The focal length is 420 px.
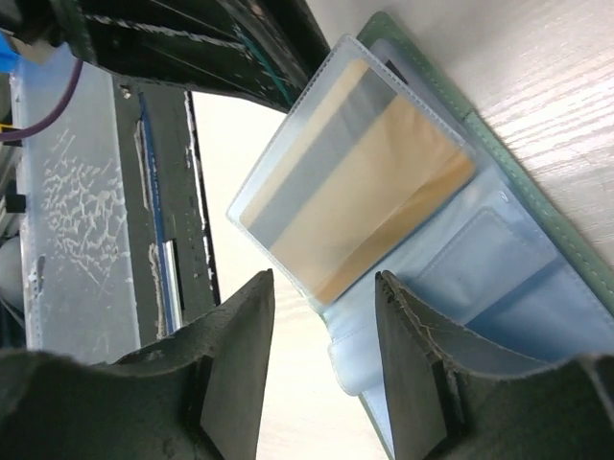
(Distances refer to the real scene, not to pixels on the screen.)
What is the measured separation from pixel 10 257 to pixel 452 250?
815 millimetres

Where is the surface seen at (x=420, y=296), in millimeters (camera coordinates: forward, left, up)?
(141, -39, -23)

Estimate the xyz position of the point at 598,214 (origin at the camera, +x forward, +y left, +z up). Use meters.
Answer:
(0.109, -0.080, 0.004)

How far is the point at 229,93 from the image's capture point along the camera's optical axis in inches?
6.06

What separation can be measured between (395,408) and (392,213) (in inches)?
2.77

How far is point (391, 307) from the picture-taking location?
0.346 ft

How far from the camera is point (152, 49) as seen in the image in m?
0.149

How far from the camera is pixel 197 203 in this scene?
0.890 feet

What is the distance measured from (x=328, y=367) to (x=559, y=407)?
6.28 inches

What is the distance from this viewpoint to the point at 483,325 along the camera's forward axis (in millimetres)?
126

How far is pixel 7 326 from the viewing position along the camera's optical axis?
2.982ft

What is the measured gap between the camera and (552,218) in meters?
0.115

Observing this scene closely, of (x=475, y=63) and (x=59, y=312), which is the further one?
(x=59, y=312)

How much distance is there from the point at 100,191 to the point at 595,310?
1.314 ft

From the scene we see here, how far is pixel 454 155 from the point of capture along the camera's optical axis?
0.130 metres

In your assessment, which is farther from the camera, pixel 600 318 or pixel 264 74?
pixel 264 74

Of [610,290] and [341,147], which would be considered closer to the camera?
[610,290]

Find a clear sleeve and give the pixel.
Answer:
[307, 144]
